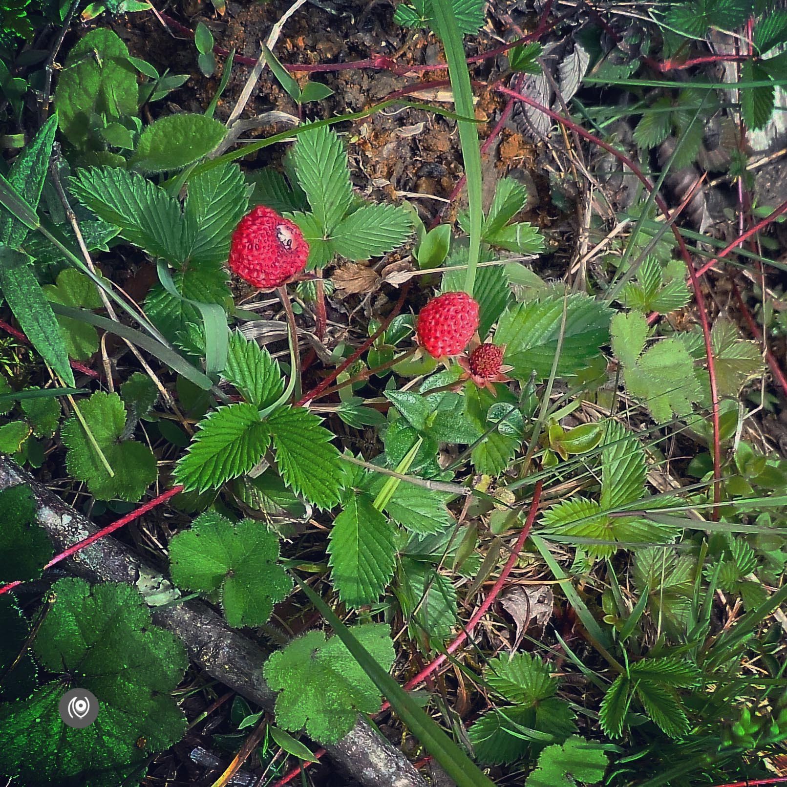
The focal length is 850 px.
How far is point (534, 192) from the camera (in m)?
0.192
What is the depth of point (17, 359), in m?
0.165
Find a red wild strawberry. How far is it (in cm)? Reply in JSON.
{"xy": [266, 248], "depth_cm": 13.1}
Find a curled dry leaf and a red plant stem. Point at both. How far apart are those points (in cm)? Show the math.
Curled dry leaf: pixel (527, 607), depth ≈ 17.7 cm
Red plant stem: pixel (688, 264), depth ≈ 18.9 cm
Difference across the image ≈ 8.3 cm
Depth difference = 18.9 − 17.7 = 1.2 cm
Straight-line distance = √(difference across the image² + depth difference²) = √(8.3² + 1.2²) = 8.4 cm
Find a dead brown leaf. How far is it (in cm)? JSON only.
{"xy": [355, 279], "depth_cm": 17.6}
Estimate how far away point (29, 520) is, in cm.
14.9
